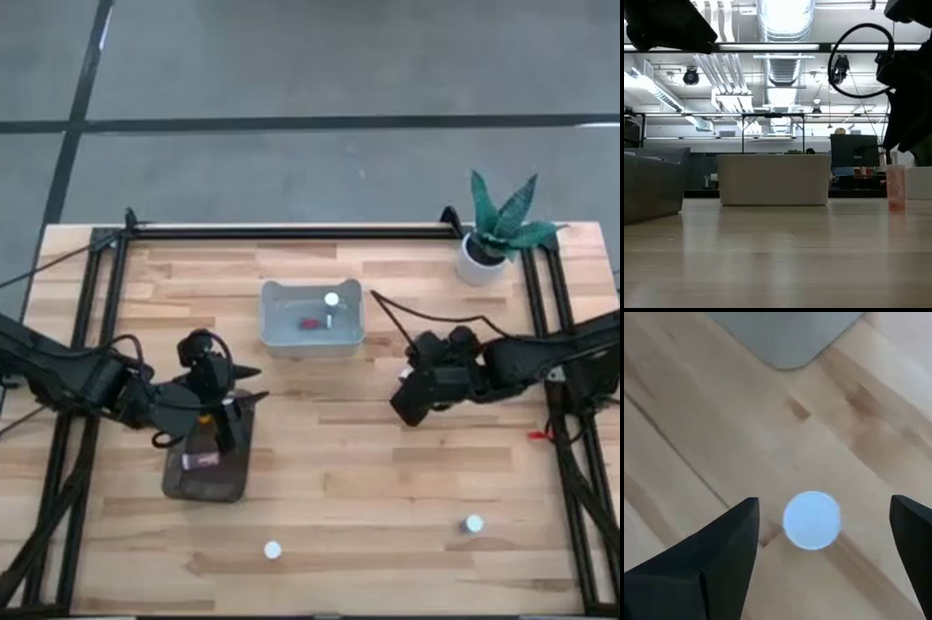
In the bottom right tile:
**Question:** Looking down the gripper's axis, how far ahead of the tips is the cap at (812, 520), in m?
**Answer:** 0.016m

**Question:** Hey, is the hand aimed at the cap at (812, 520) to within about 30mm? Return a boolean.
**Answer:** True

